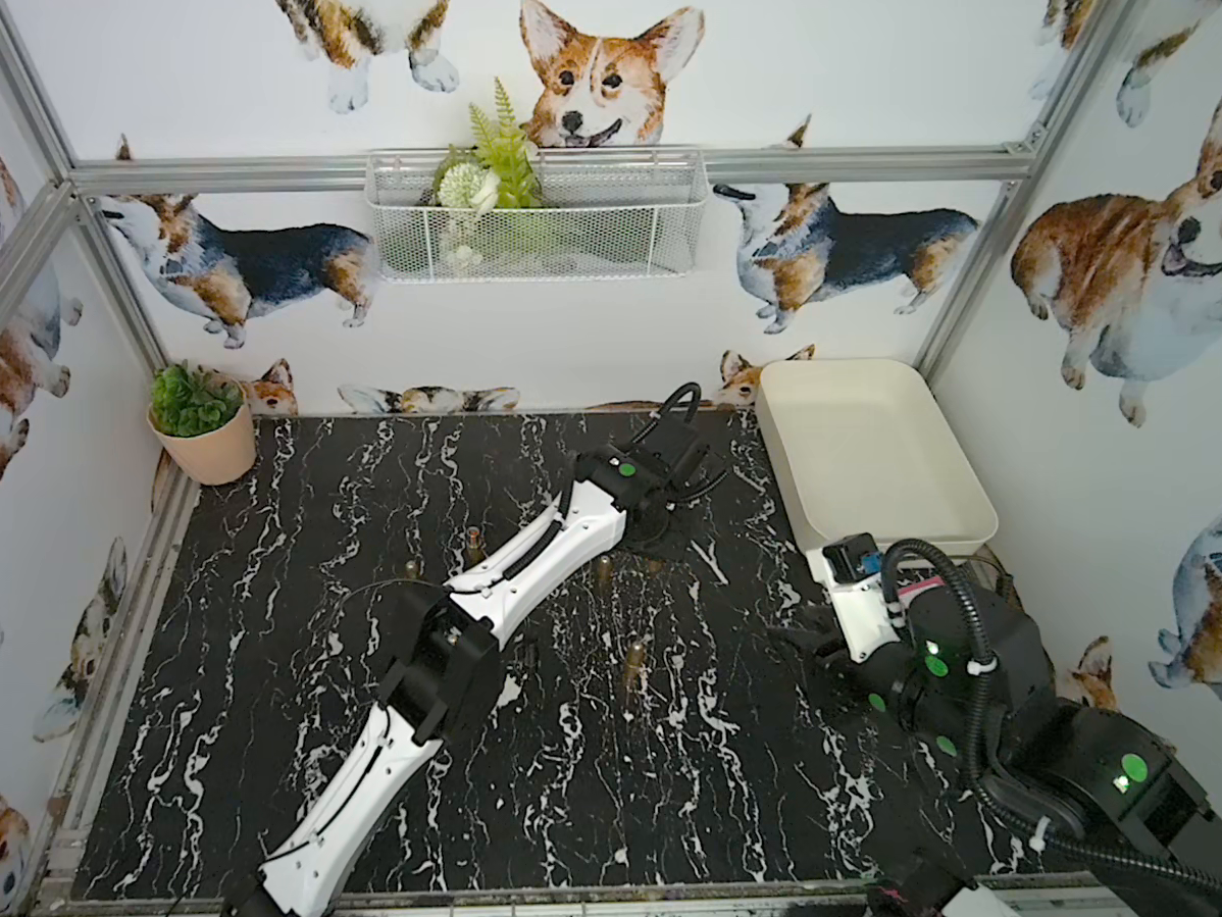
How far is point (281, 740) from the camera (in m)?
0.903
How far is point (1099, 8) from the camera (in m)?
0.829
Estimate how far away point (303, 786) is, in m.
0.866
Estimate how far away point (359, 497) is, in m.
1.134
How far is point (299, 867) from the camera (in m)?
0.652
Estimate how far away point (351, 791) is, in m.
0.649
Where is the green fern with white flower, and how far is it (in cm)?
(502, 171), 83.2 cm
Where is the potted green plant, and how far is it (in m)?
(201, 413), 1.054 m
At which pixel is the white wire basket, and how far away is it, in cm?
(505, 213), 85.7 cm
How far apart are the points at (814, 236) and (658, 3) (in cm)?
38.3
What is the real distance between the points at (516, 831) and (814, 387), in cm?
79.8
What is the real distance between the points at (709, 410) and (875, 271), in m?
0.322
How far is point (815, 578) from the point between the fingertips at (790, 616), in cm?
9.5
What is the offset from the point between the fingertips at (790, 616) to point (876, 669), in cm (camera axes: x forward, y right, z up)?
-11.7, 2.4, -1.9
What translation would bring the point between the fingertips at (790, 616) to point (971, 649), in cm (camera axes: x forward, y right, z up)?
-21.6, 3.6, 1.8
